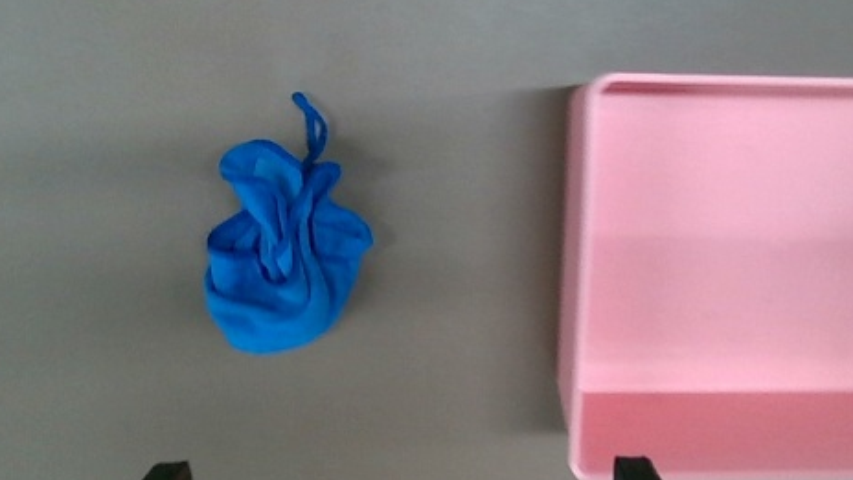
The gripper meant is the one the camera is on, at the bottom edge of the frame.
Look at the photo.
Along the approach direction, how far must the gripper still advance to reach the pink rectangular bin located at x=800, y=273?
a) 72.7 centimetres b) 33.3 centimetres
b
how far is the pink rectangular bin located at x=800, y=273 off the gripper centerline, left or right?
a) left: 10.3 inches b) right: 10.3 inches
b
